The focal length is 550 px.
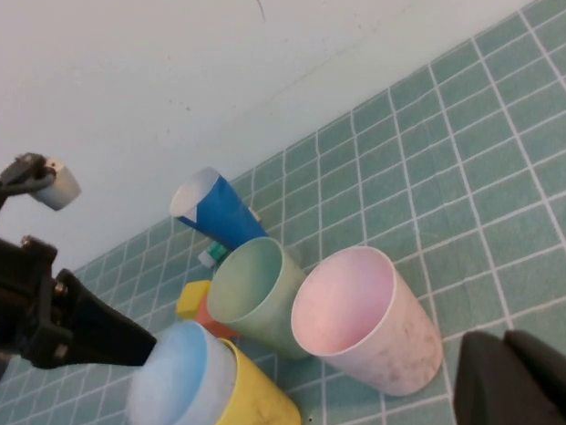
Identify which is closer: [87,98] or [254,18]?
[254,18]

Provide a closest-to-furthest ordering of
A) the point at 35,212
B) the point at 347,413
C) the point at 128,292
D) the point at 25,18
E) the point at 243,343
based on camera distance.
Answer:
the point at 347,413 < the point at 243,343 < the point at 25,18 < the point at 128,292 < the point at 35,212

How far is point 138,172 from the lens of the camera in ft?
2.113

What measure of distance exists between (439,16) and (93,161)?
40.1 centimetres

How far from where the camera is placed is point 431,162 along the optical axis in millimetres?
453

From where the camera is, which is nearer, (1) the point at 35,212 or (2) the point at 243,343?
(2) the point at 243,343

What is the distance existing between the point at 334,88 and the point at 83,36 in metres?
0.249

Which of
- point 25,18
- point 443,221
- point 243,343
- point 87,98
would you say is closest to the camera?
point 443,221

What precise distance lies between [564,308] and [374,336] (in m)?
0.112

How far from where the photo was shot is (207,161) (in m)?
0.630

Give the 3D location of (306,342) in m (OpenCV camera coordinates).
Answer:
(0.014, 0.079, 0.333)

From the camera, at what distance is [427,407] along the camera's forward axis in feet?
1.079

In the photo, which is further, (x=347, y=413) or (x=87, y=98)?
(x=87, y=98)

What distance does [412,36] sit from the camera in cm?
52.8

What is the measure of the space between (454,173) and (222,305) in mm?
209

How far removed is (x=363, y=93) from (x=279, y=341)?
28.5cm

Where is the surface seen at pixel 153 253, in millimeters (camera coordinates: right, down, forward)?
(-153, 49, 648)

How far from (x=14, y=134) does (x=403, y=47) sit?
42.5 centimetres

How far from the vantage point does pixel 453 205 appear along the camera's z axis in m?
0.412

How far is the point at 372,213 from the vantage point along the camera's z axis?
18.06 inches

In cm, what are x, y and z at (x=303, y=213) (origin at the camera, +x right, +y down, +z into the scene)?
(2.0, 0.1, 51.5)

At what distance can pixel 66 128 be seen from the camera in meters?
0.603

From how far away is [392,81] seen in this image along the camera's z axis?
558 millimetres
